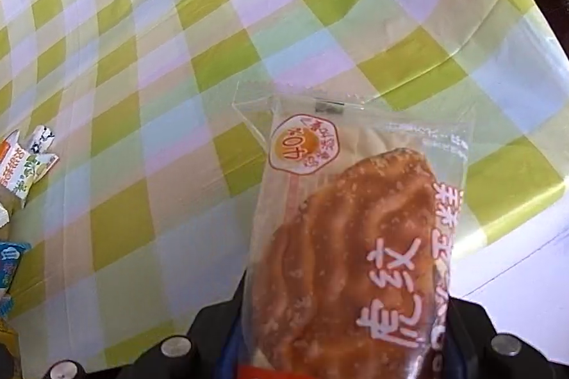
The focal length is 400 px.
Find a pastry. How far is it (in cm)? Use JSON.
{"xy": [342, 285], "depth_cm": 8.3}
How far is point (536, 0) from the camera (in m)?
1.215
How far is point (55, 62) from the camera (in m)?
0.408
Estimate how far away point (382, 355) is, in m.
0.076
